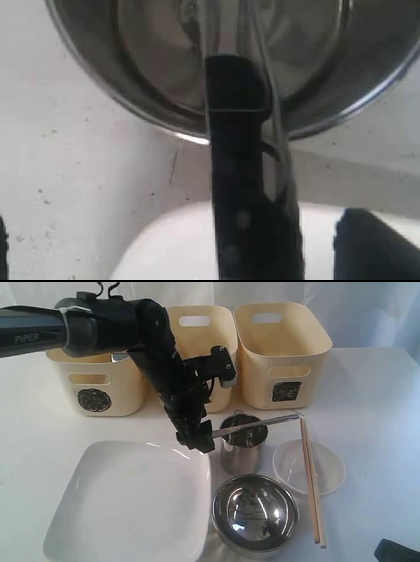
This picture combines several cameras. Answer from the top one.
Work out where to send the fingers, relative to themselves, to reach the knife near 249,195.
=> Roughly 1.4 cm right, 2.0 cm up and 1.2 cm back.
